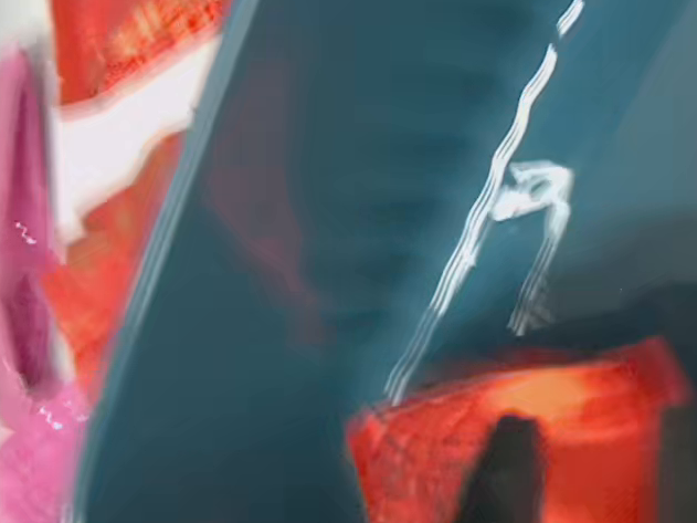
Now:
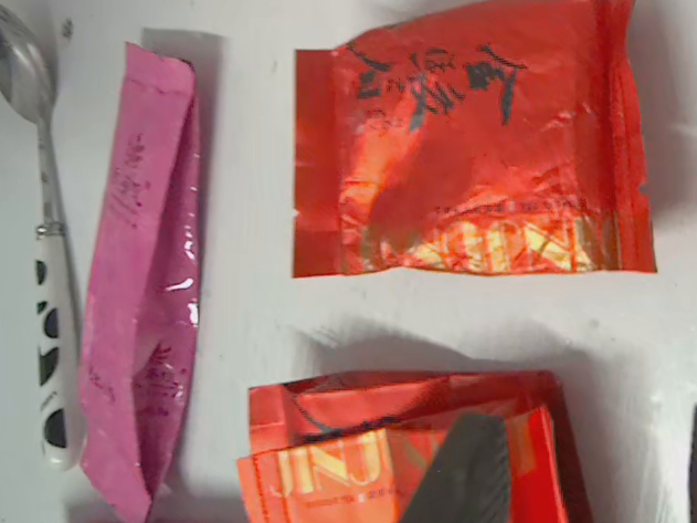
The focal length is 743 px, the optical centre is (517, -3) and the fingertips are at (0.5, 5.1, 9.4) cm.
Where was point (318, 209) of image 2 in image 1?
[71, 73]
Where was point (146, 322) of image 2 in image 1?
[10, 256]
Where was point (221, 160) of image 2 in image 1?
[50, 114]
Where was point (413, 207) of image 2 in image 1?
[113, 21]
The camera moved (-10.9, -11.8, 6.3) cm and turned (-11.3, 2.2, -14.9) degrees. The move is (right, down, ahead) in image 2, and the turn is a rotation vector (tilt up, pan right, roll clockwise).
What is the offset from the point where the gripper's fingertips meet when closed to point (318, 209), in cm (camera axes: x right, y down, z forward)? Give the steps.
In image 1: (71, 73)
Lens distortion: small
With the camera's turn undone = (71, 73) rotated by (11.3, -2.2, 14.9) degrees = (39, -198)
Parallax in y = -198 − 209 = -407 px
Pixels from centre = -198 − (-3) = -195 px
Depth = (focal length × move down − pixels from centre × move ahead) ÷ parallax = (743 × (-11.8) − (-195) × 6.3) ÷ (-407) = (-8767.4 − (-1228.5)) ÷ (-407) = -7538.9 ÷ (-407) = 18.5 cm
Right of the camera ≈ -5.0 cm
Down from the camera ≈ 4.9 cm
Offset = (right, down, depth) − fingertips = (-5.0, 4.9, 18.5) − (0.5, 5.1, 9.4) = (-5.5, -0.2, 9.1) cm
Between the fingers? no
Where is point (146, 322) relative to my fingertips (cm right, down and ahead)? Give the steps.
In image 1: (10, 256)
Lens distortion: small
With the camera's turn undone = (10, 256) rotated by (11.3, -2.2, 14.9) degrees = (-47, -33)
Parallax in y = -33 − 322 = -355 px
Pixels from centre = -33 − (-3) = -30 px
Depth = (focal length × move down − pixels from centre × move ahead) ÷ parallax = (743 × (-11.8) − (-30) × 6.3) ÷ (-355) = (-8767.4 − (-189)) ÷ (-355) = -8578.4 ÷ (-355) = 24.2 cm
Right of the camera ≈ -12.1 cm
Down from the camera ≈ 9.9 cm
Offset = (right, down, depth) − fingertips = (-12.1, 9.9, 24.2) − (0.5, 5.1, 9.4) = (-12.6, 4.8, 14.8) cm
Between the fingers? no
